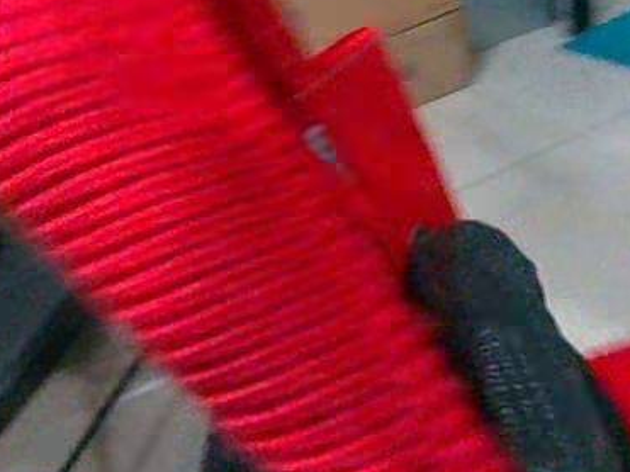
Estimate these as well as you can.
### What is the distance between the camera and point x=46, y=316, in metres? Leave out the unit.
0.805

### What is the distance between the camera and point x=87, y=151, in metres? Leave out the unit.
0.054

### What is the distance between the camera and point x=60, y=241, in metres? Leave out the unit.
0.056

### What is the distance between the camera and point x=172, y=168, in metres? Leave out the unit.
0.055

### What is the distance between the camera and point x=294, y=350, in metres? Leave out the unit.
0.057

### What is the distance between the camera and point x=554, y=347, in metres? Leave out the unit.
0.067

